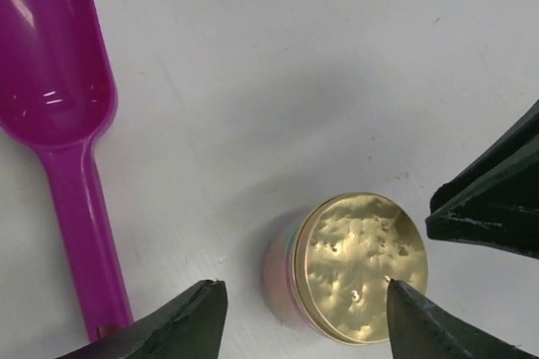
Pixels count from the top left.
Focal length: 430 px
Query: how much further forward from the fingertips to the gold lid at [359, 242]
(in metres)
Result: 0.069 metres
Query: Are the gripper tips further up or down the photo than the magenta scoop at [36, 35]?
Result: down
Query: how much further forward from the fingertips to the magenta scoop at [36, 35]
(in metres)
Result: 0.129 metres
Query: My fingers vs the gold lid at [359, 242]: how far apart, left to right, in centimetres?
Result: 2.9 centimetres right
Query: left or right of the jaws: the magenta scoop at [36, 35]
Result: left
